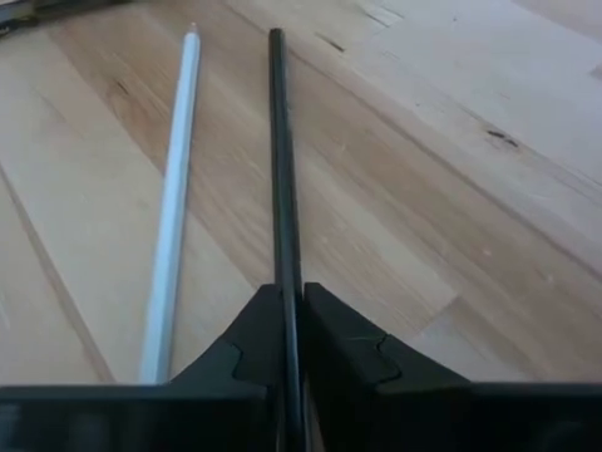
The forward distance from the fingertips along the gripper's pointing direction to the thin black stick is 2.9 cm.
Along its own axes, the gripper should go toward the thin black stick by 0.0 cm left and 2.0 cm up.
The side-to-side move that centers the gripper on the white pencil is 3.5 cm left.
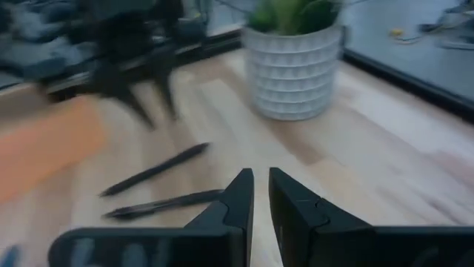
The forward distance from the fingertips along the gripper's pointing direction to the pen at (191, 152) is 19.8 cm.
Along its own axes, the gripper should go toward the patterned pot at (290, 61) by 5.3 cm right and 3.5 cm up.
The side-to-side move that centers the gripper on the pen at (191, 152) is 7.3 cm left.
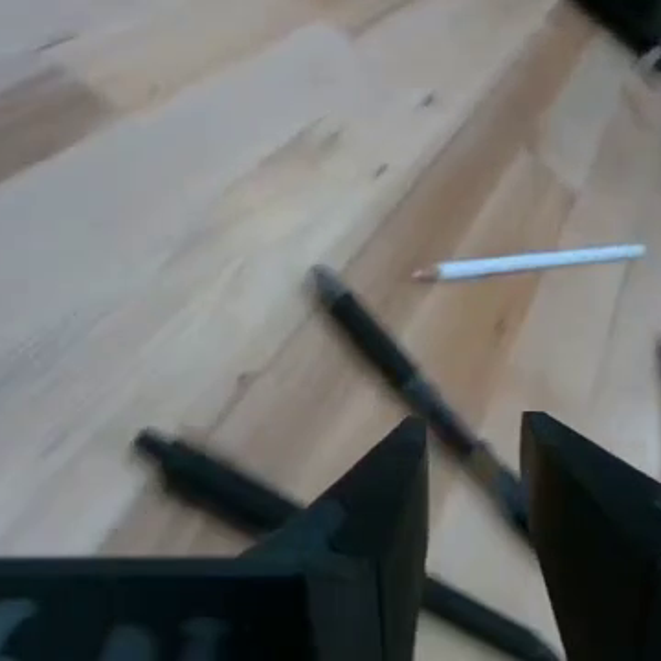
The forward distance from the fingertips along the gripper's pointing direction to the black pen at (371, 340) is 10.4 cm.
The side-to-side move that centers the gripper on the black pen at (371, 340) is 2.7 cm left.
